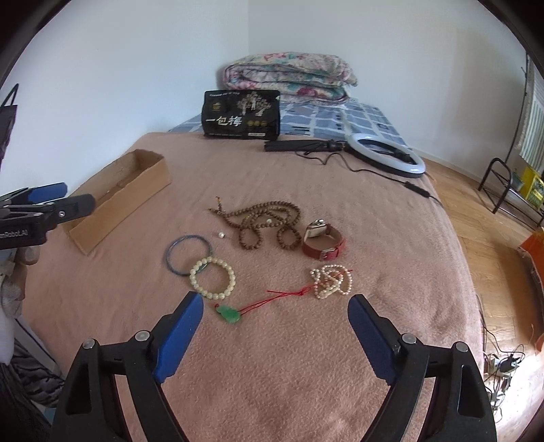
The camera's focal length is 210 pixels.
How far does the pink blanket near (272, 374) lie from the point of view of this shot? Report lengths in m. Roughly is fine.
0.18 metres.
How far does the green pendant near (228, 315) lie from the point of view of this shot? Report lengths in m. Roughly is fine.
0.22 metres.
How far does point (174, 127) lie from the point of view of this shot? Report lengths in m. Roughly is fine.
0.77 metres.
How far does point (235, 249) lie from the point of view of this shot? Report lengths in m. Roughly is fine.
0.29 metres.
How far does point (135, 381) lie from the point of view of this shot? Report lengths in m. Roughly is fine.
0.04 metres.
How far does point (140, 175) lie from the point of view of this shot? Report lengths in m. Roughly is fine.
0.33 metres.
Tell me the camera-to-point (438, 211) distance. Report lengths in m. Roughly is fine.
0.37 metres.
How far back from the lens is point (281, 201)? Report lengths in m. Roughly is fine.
0.37 metres.
